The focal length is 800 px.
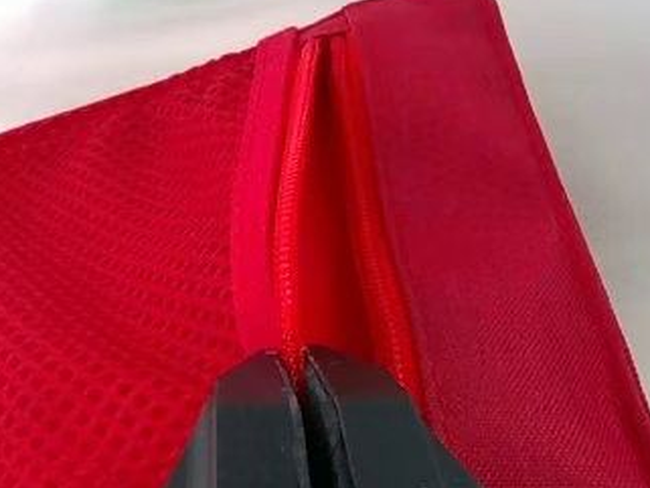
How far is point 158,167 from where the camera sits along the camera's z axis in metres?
0.161

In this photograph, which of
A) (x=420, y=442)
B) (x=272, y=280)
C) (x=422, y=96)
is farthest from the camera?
(x=422, y=96)

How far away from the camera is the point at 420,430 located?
0.239 ft

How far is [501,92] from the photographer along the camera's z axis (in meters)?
0.158

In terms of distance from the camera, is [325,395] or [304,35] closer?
[325,395]

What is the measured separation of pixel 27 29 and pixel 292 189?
0.177m

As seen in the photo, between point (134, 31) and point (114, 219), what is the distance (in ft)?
0.385

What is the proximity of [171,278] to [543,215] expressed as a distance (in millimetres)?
65

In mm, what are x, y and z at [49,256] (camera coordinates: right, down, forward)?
(-55, 2, 154)

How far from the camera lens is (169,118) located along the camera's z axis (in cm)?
16.9

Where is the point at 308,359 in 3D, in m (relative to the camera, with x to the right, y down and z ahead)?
(-0.002, 0.013, 0.091)

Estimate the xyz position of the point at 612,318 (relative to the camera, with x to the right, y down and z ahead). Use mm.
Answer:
(45, 12, 130)

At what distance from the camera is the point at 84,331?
0.136 m

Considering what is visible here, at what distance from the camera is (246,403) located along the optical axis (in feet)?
0.251

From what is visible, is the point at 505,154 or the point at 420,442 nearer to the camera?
the point at 420,442

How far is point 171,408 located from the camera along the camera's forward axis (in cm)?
11.8

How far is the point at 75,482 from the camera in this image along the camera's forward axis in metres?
0.117

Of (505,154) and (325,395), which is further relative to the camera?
(505,154)

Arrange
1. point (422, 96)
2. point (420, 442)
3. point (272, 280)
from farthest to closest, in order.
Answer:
point (422, 96), point (272, 280), point (420, 442)

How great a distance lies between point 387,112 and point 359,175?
0.017m

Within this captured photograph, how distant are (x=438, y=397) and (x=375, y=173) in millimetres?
41

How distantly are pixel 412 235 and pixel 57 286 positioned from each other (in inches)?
2.63

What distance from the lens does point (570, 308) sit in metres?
0.130
